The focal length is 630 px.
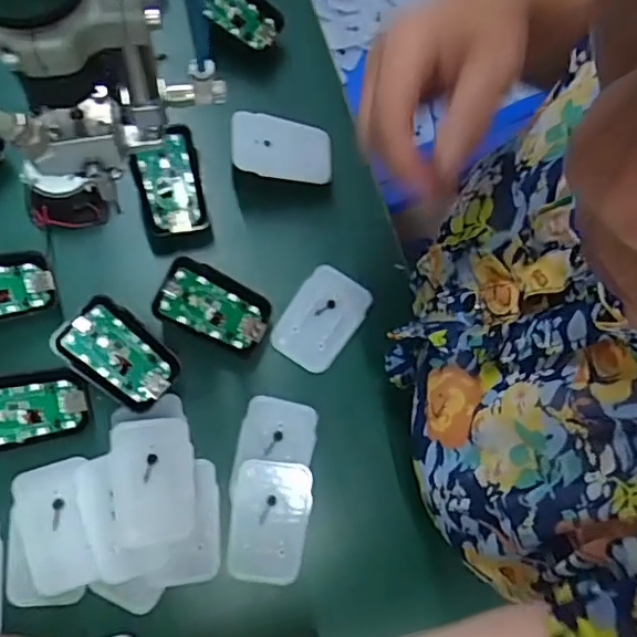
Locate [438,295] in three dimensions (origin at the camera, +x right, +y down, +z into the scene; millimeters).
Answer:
(67, -13, 348)

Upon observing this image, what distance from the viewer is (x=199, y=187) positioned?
0.425 m

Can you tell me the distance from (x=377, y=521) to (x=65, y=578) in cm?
24.8

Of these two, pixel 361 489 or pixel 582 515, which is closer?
pixel 582 515

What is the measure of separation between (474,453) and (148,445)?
0.621 ft

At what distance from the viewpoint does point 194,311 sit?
1.282ft

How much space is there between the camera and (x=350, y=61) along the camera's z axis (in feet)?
2.702

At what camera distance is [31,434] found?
14.25 inches

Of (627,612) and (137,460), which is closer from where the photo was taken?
(627,612)

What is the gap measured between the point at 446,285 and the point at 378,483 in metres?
0.217

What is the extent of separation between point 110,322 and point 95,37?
0.221m

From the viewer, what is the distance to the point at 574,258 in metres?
0.260

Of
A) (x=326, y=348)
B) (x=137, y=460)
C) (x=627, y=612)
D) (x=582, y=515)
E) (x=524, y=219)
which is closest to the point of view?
(x=627, y=612)

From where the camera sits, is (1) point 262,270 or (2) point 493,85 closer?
(2) point 493,85

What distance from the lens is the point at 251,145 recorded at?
0.418 meters

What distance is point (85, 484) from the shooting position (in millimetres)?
368

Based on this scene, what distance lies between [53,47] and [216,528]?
0.924 feet

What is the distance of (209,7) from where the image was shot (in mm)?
452

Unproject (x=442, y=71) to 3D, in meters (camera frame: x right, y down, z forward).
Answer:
(0.054, -0.107, 0.271)

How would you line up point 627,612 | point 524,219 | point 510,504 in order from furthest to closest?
point 524,219 > point 510,504 > point 627,612

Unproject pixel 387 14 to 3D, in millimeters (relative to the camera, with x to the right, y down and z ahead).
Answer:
(93, -410, 846)

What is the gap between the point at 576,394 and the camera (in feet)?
0.781
